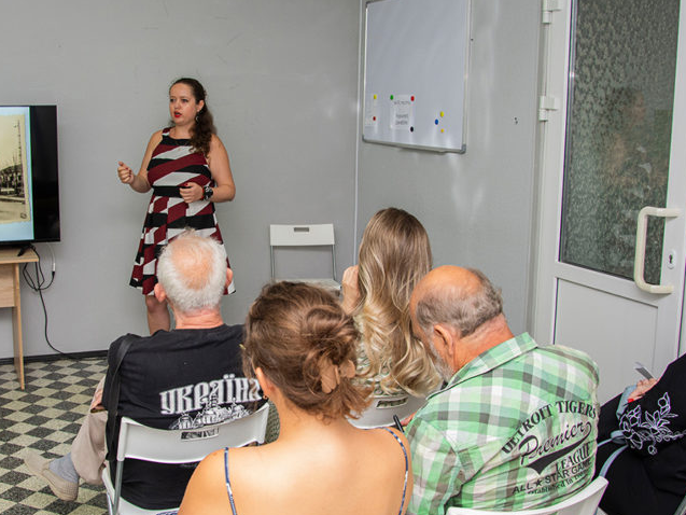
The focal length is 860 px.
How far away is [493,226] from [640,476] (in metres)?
2.24

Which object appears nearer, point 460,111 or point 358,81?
point 460,111

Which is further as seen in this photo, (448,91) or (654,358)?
(448,91)

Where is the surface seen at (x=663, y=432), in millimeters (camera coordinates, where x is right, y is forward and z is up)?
(871, 2439, -476)

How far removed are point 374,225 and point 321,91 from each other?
10.3ft

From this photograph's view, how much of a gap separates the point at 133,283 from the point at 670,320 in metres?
2.97

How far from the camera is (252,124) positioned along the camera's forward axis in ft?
18.6

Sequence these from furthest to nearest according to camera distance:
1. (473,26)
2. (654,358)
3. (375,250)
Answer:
(473,26)
(654,358)
(375,250)

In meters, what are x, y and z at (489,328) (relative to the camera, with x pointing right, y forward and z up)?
(0.35, 2.10, -0.17)

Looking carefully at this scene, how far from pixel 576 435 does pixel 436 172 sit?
10.5 feet

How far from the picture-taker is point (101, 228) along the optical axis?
5314 mm

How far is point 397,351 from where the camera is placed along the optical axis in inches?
107

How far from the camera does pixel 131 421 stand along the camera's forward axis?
236 cm

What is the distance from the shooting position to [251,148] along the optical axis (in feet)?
18.7

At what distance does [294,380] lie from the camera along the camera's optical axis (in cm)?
164

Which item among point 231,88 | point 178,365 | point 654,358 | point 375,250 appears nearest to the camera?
point 178,365

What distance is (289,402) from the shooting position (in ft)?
5.42

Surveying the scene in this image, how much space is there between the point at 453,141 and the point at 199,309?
8.66 feet

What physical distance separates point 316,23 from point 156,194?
1737mm

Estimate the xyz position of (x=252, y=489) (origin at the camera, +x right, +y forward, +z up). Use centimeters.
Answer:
(-17, 158, -42)

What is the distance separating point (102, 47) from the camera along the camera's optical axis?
5.16 metres

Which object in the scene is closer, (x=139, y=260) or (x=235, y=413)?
(x=235, y=413)

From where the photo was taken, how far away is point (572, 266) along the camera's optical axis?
4142 mm
